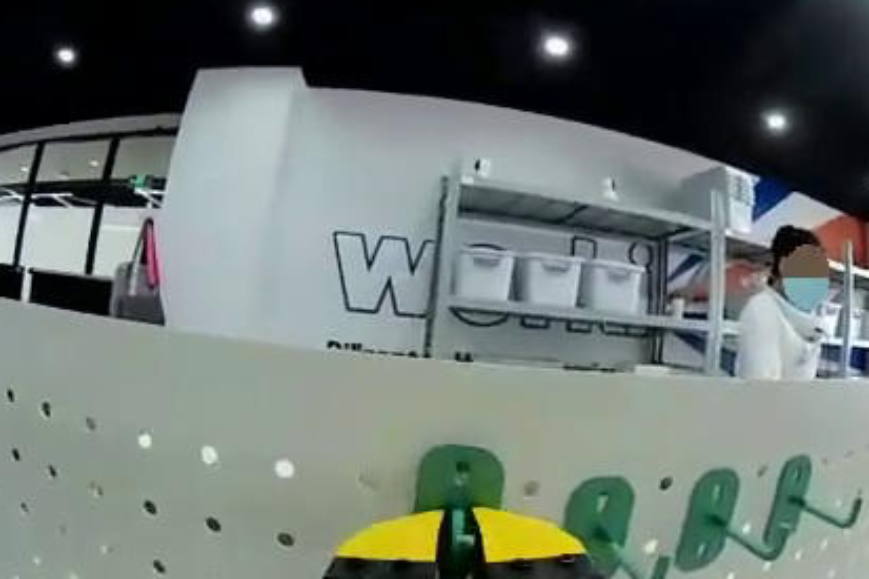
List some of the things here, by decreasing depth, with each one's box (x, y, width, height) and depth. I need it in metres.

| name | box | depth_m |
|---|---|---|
| white storage bin | [816, 301, 26, 36] | 2.342 |
| white storage bin | [579, 259, 67, 55] | 2.076 |
| white storage bin | [516, 253, 67, 54] | 2.067 |
| white storage bin | [452, 246, 64, 55] | 2.049 |

